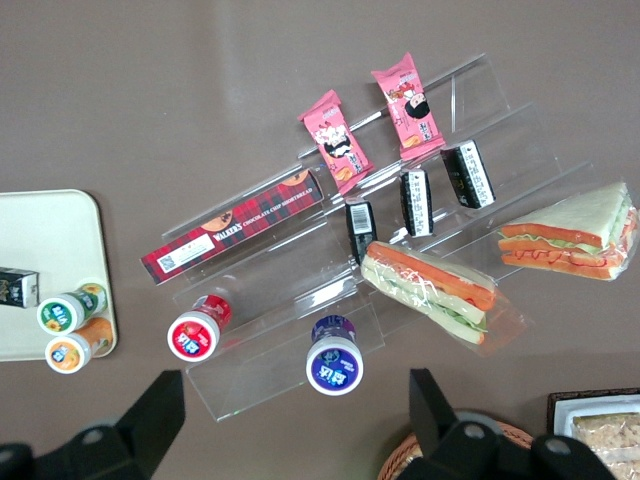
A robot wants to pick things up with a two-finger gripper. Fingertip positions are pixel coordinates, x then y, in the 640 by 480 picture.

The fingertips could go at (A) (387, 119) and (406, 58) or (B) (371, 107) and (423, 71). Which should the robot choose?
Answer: B

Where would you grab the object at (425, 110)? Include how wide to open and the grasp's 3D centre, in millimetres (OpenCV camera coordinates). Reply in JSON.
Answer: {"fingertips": [[380, 122], [428, 99]], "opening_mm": 69, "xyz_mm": [107, -172, 512]}

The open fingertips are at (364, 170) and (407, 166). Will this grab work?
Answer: No

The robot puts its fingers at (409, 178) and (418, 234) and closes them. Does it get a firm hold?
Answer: No

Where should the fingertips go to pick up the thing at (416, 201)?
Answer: [[391, 205], [434, 198]]

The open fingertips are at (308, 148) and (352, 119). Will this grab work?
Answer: Yes

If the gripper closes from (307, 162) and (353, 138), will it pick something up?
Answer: No

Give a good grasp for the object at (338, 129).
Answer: [[301, 145], [359, 124]]

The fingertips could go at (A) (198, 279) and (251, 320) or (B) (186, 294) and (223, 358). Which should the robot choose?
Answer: B

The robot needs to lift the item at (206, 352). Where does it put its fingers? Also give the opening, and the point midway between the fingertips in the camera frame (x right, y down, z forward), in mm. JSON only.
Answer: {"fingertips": [[174, 308], [226, 348]], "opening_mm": 78, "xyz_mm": [-147, 105, 457]}

